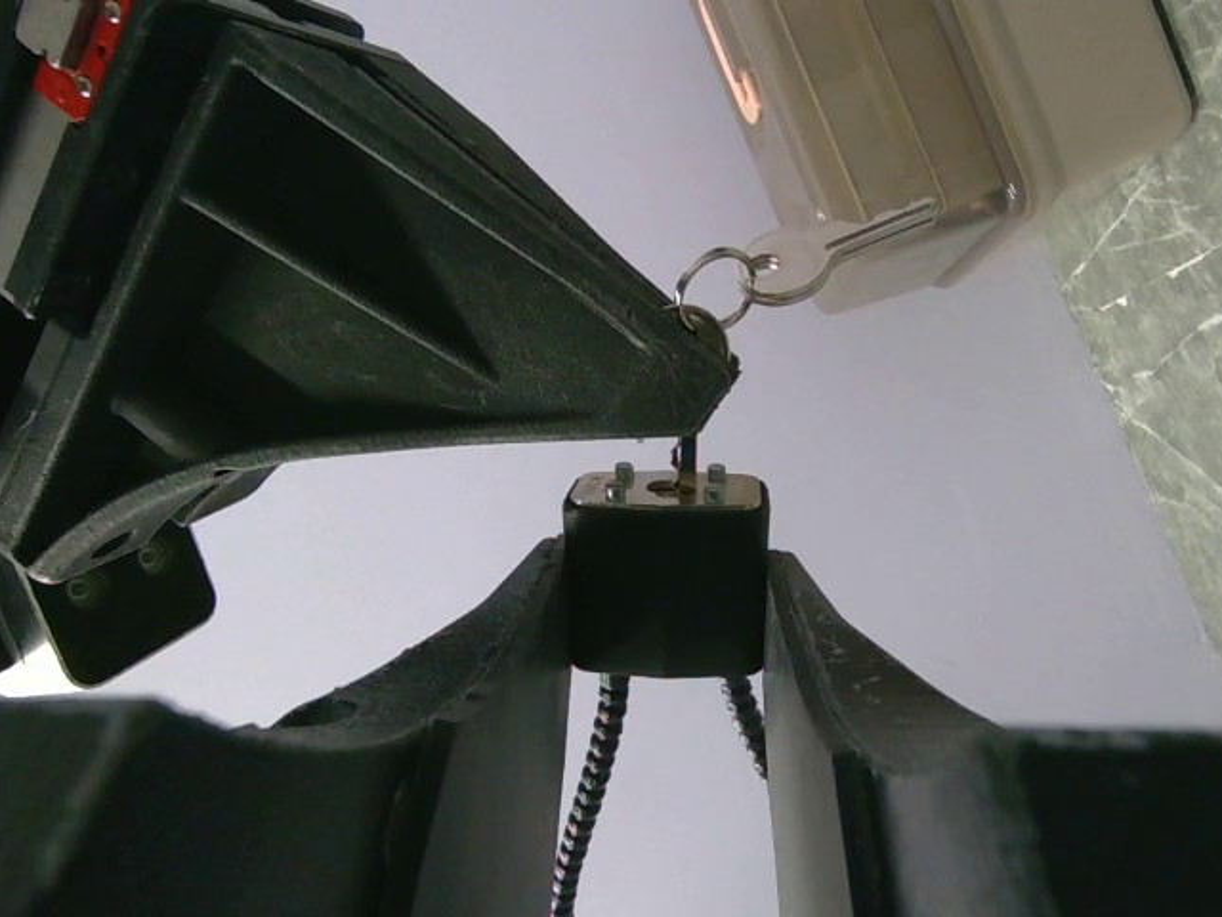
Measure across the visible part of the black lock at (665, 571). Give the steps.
Actual size ≈ 3.4 cm
Edges: (663, 677), (667, 473)
Size in pixels = √((667 − 663)² + (677 − 473)²) = 204 px
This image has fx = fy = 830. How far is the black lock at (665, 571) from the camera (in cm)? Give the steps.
Depth = focal length × actual size / size in pixels = 830 × 3.4 / 204 = 13.8 cm
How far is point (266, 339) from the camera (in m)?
0.132
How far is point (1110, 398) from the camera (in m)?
0.699
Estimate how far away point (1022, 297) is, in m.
0.713
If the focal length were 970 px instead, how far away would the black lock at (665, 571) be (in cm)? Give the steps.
Depth = focal length × actual size / size in pixels = 970 × 3.4 / 204 = 16.2 cm
